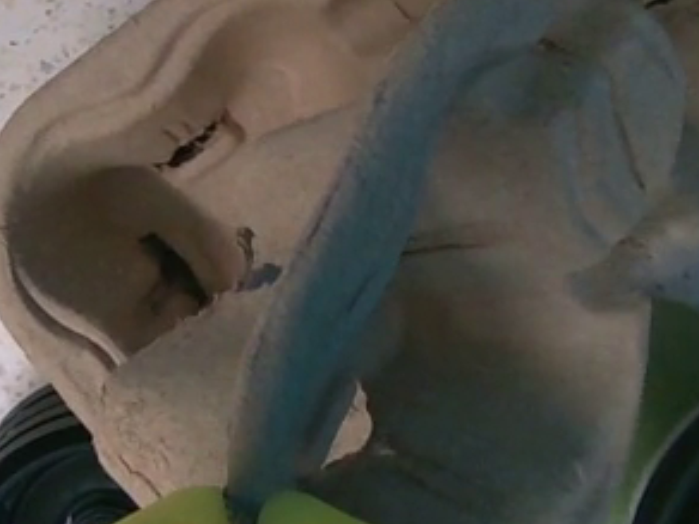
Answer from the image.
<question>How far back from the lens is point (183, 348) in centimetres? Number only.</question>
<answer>11.5</answer>
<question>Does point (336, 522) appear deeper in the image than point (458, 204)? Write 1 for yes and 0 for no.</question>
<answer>0</answer>
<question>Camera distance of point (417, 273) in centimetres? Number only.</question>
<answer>12.4</answer>
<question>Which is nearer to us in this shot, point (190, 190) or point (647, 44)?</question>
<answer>point (647, 44)</answer>
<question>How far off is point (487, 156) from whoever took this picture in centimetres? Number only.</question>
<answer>12.1</answer>
